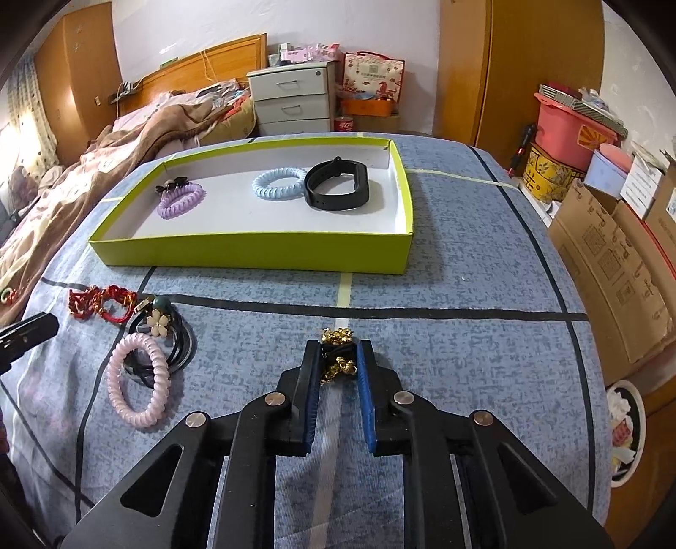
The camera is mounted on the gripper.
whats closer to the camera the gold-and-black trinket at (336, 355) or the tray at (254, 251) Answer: the gold-and-black trinket
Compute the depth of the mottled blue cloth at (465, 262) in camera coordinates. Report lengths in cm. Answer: about 15.8 cm
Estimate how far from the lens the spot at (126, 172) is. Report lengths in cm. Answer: about 50.9 cm
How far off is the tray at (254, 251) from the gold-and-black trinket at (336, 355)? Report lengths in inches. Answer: about 3.1 in
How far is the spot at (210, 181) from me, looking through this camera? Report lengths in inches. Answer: about 9.8 in
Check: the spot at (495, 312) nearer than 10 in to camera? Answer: yes
